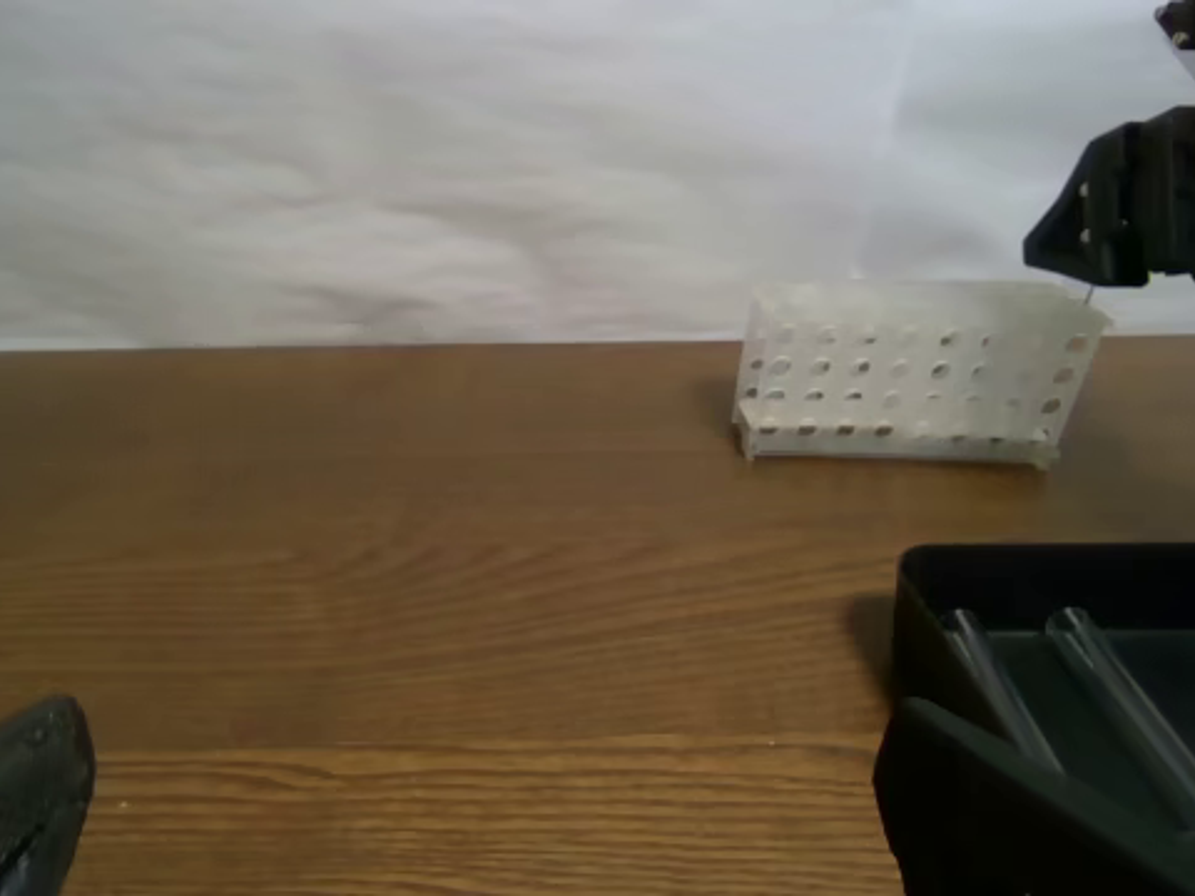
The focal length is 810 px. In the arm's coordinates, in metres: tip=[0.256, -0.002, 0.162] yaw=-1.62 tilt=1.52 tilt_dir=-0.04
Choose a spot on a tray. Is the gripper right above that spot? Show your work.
Tray: at (1193, 593)
Going straight down, the gripper lands: below the picture
Offset right in the picture ≈ 0.293 m
Offset up in the picture ≈ 0.207 m
Picture right, in the arm's axes = (cos(yaw), sin(yaw)) = (cos(-1.62), sin(-1.62)) = (-0.049, -0.999)
Picture up, in the arm's axes = (-sin(yaw), cos(yaw)) = (0.999, -0.049)
Move = offset right * picture right + offset up * picture up = 0.293 * (-0.049, -0.999) + 0.207 * (0.999, -0.049) = (0.192, -0.303) m
New position = tip + move = (0.256, -0.002) + (0.192, -0.303) = (0.448, -0.305) m
Distance to move = sqrt(0.192^2 + (-0.303)^2) = 0.359 m
Lined up (within 0.02 m)? 0.359 >= 0.02, so no
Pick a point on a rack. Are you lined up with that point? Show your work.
Rack: at (917, 374)
Going straight down, the gripper lands: below the picture
Offset right in the picture ≈ 0.234 m
Offset up in the picture ≈ 0.355 m
Picture right, in the arm's axes = (cos(yaw), sin(yaw)) = (cos(-1.62), sin(-1.62)) = (-0.049, -0.999)
Picture up, in the arm's axes = (-sin(yaw), cos(yaw)) = (0.999, -0.049)
Move = offset right * picture right + offset up * picture up = 0.234 * (-0.049, -0.999) + 0.355 * (0.999, -0.049) = (0.343, -0.251) m
New position = tip + move = (0.256, -0.002) + (0.343, -0.251) = (0.599, -0.253) m
Distance to move = sqrt(0.343^2 + (-0.251)^2) = 0.425 m
Lined up (within 0.02 m)? 0.425 >= 0.02, so no
